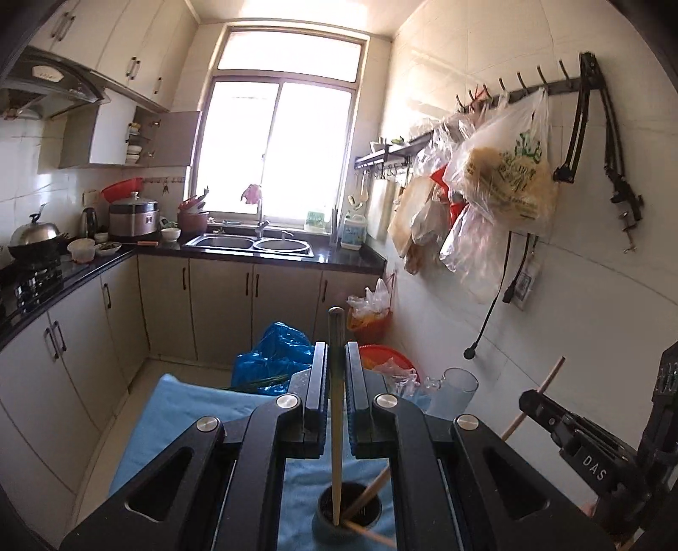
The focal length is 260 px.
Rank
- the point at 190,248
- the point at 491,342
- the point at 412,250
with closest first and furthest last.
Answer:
the point at 491,342 → the point at 412,250 → the point at 190,248

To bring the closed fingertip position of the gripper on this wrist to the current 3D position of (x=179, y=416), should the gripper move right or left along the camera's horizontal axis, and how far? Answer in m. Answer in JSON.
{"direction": "left", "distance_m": 0.312}

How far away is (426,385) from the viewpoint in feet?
1.542

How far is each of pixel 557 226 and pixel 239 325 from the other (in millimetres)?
1487

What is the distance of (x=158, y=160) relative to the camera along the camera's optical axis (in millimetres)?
1427

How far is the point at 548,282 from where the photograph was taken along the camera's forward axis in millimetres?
443

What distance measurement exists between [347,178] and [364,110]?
0.564 meters

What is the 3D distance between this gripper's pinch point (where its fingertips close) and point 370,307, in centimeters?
110.5

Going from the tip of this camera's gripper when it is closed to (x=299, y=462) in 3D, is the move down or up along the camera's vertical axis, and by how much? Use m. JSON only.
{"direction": "down", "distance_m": 0.283}

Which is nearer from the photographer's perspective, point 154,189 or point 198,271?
point 198,271

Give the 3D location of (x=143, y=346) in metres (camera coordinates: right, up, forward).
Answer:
(-1.234, -0.410, 1.289)

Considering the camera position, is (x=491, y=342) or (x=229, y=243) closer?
(x=491, y=342)

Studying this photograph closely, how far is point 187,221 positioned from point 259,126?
0.859 metres

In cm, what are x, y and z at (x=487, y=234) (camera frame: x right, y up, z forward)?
(39.3, 12.7, 59.4)

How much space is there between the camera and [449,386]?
1.441ft

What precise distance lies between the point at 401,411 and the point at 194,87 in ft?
7.196

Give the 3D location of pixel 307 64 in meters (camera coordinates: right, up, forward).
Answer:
(-0.232, 1.688, 1.487)

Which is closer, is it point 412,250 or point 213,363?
point 412,250

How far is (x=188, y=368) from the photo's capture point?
1.399 meters

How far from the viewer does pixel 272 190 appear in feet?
5.860

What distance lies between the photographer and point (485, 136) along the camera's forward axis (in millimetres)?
406

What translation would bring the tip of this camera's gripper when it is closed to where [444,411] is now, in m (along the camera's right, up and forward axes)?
(0.219, -0.226, 0.320)

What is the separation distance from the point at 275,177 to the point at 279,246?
23.73 inches

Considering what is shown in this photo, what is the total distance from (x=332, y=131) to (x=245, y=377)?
173.8 cm

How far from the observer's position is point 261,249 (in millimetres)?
1423

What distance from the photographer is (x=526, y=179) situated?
1.249 feet

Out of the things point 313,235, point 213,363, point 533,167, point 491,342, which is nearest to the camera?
point 533,167
